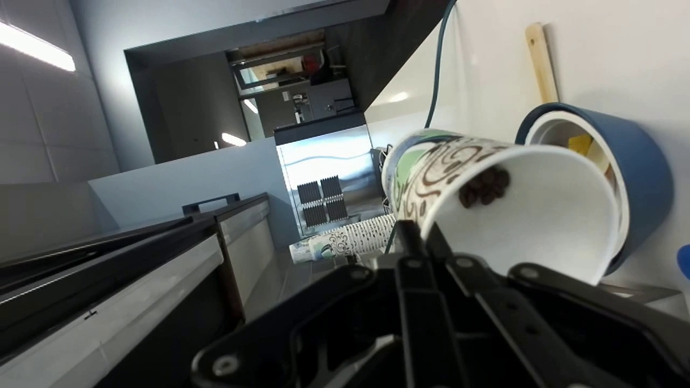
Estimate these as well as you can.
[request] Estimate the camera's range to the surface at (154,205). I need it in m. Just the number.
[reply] 2.32
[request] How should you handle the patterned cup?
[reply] Grip it gently and avoid spilling its contents.
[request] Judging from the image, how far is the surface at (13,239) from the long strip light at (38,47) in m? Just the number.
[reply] 1.95
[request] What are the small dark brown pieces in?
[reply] The white cup with the swirly pattern.
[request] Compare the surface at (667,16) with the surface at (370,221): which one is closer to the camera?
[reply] surface at (667,16)
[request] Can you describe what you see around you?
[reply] My black gripper is in front of a tilted white cup with a swirly printed pattern and some small dark brown pieces inside. Next to it on a pale surface are a blue container with a white inside and a light wooden stick. Farther back there are more patterned cups, a shiny metallic panel and an opening to another area.
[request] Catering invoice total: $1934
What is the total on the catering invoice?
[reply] The catering invoice total is $1934.
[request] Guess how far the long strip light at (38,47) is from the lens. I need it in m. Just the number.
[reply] 2.98
